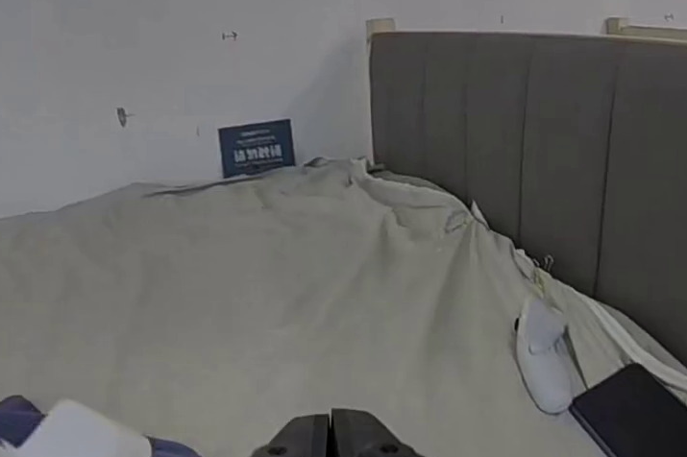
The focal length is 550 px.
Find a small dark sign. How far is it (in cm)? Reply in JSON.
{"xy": [259, 146], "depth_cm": 131.0}
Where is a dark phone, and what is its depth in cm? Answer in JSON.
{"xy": [644, 427], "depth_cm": 37.4}
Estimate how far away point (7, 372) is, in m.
0.513
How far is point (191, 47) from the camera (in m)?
1.206
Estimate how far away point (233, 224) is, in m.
0.917
